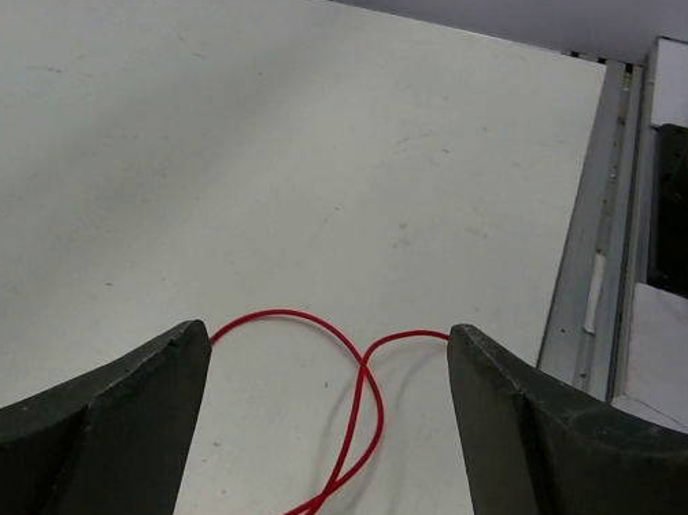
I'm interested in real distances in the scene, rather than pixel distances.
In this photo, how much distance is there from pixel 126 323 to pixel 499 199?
0.27m

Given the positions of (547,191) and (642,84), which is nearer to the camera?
(547,191)

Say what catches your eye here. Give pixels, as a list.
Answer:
- slack cable (281, 314)

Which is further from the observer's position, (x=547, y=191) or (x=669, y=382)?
(x=547, y=191)

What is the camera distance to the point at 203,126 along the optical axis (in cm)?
44.6

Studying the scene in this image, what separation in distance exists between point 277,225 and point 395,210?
0.08m

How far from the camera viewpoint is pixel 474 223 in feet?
1.24

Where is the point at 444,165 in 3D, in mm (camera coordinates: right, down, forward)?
(79, -72, 425)

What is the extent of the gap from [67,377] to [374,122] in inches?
12.14

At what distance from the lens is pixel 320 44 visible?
56.0cm

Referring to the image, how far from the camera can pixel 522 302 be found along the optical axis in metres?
0.33

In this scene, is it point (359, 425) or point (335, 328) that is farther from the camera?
point (335, 328)

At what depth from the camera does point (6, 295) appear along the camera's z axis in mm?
316

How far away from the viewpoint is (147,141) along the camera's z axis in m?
0.43

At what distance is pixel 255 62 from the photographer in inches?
20.74

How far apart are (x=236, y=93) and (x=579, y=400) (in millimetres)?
453

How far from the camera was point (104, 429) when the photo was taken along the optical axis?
0.290 feet

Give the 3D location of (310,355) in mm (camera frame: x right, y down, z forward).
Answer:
(-19, 54, 297)
